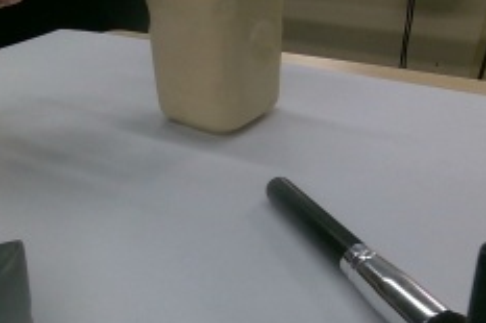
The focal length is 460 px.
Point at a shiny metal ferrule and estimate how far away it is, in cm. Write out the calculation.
Location: (401, 301)
Opposite edges: (372, 305), (403, 274)
Size in the image = sqrt((403 - 372)**2 + (305 - 274)**2) = 44 px
Real size ~ 1.8 cm
Depth = focal length * real size / size in the image = 460 * 1.8 / 44 = 18.8 cm
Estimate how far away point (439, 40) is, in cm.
134.1
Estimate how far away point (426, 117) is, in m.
0.356
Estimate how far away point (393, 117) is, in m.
0.359
